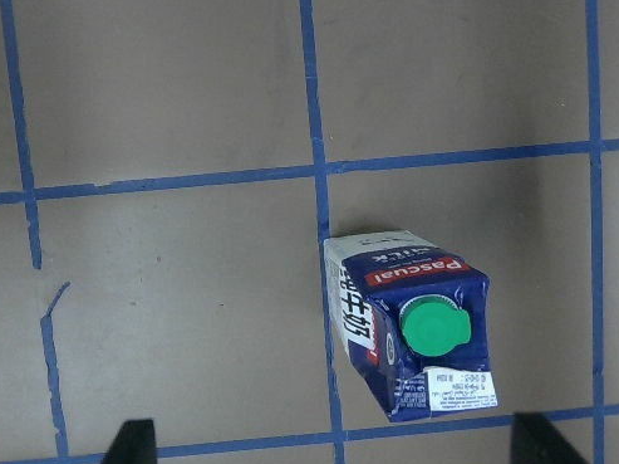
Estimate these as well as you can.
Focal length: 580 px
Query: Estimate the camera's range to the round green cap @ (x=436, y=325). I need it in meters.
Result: roughly 0.312 m
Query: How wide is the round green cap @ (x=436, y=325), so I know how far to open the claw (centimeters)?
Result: roughly 3.7 cm
